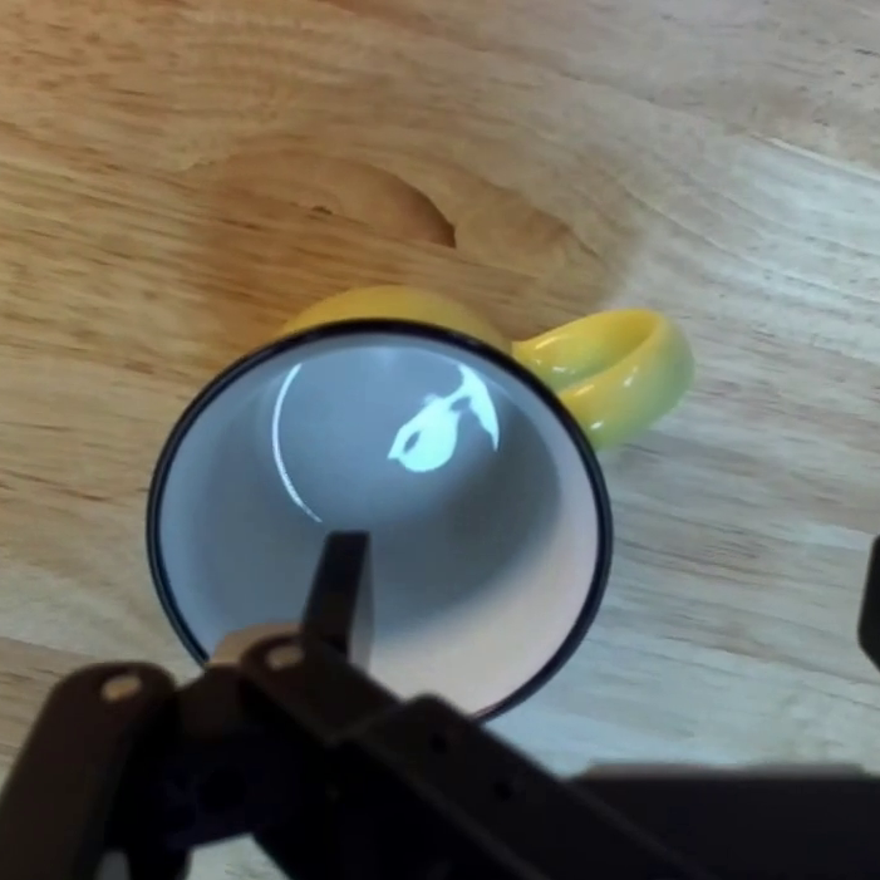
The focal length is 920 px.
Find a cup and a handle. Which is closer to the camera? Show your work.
Cup: at (403, 428), depth: about 26.4 cm
Handle: at (615, 391), depth: about 19.8 cm
Comparison: 19.8 < 26.4
Closer to the camera: handle
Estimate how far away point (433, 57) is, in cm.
24.1
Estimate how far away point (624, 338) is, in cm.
22.2
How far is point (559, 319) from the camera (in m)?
0.26
